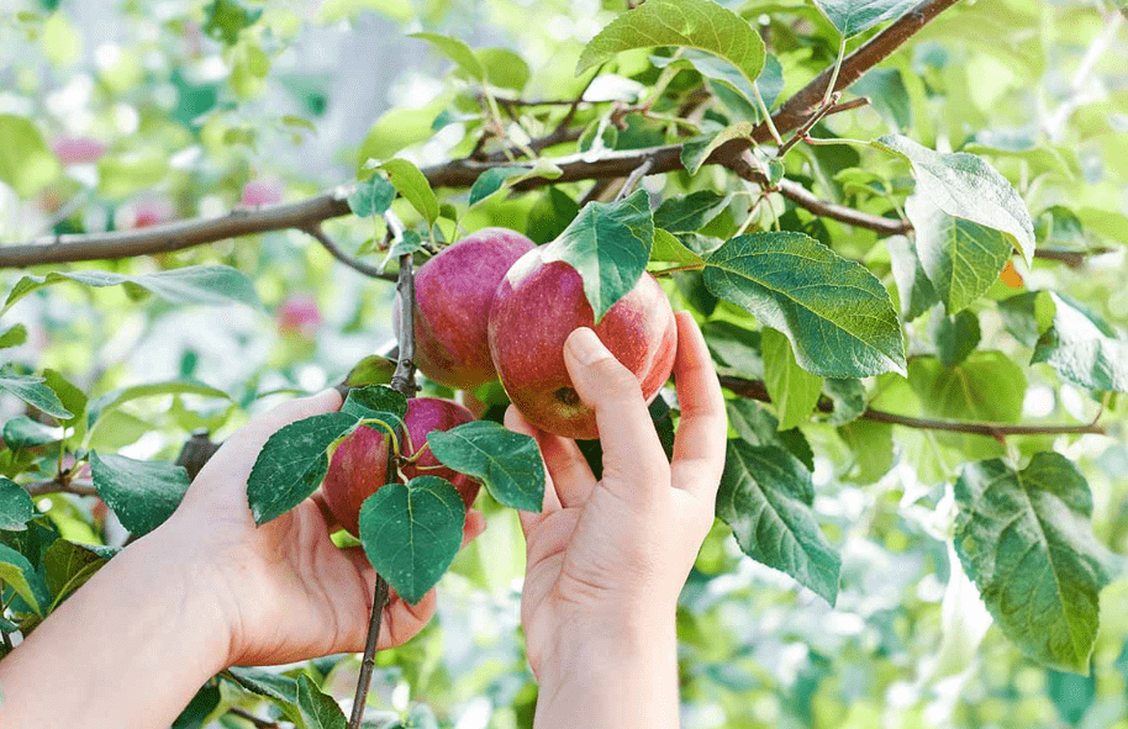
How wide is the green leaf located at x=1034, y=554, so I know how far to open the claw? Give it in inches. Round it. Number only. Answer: 2
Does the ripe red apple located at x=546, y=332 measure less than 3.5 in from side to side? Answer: Yes.
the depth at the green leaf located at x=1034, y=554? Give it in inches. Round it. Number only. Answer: 25
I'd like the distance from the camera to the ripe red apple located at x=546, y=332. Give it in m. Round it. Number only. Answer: 0.52
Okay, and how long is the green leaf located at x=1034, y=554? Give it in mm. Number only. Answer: 96
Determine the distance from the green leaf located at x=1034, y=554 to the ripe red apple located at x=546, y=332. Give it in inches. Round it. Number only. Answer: 10
